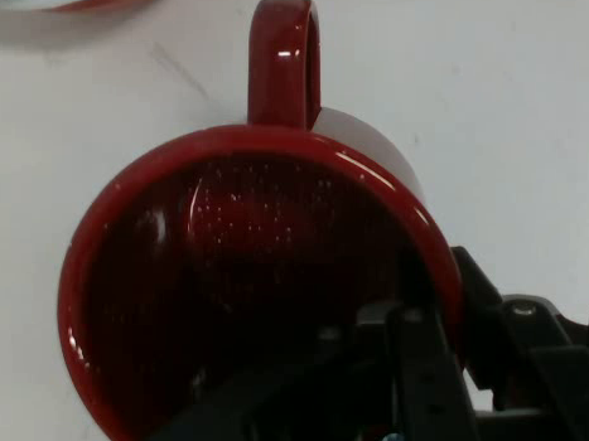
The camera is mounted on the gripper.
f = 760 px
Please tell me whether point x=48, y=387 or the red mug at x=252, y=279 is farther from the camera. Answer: point x=48, y=387
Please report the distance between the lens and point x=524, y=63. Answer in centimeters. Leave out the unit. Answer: 31.8
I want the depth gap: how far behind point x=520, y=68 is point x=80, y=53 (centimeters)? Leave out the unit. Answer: 5.4
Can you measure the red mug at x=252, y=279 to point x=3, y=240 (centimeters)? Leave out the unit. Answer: 18.6
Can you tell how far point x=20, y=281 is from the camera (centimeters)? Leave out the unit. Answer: 36.8
